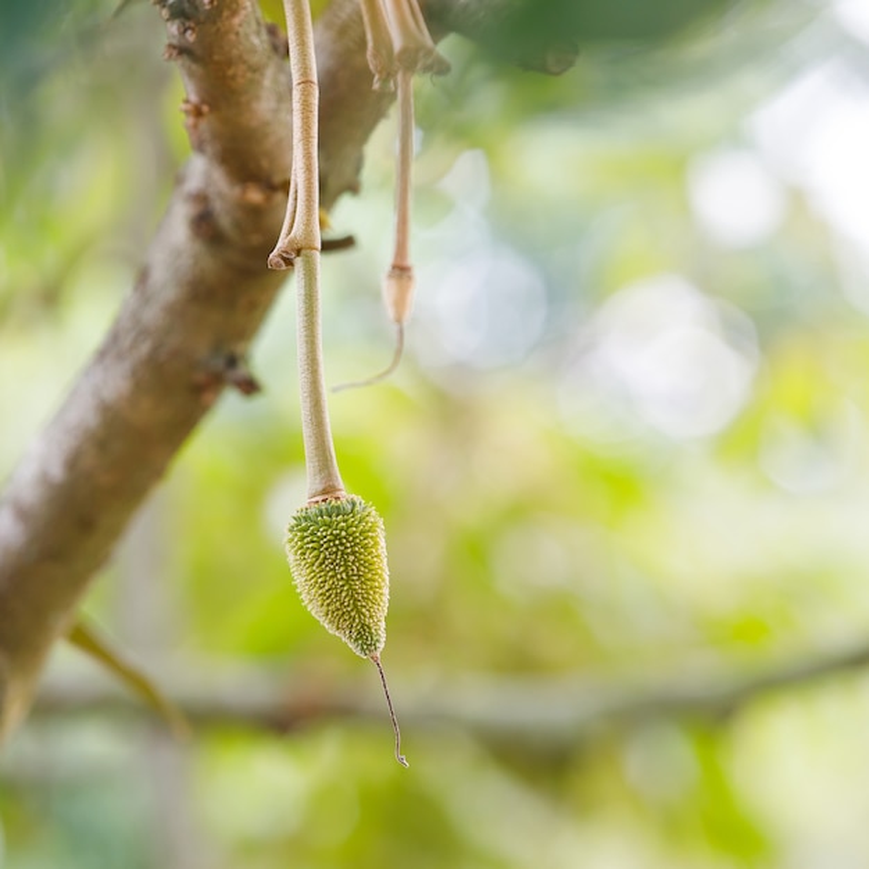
Would you mind estimating how wide the young durian fruit at (344, 576) is?
Somewhere near 1.5 centimeters.
Longest side of the young durian fruit at (344, 576) — how long?
I'd put the young durian fruit at (344, 576) at 4.7 centimeters.
How long is the long thin stem at (401, 249) physically?
It measures roughly 5.9 centimeters.
In the real world, how wide is the long thin stem at (401, 249)?
roughly 0.3 centimeters
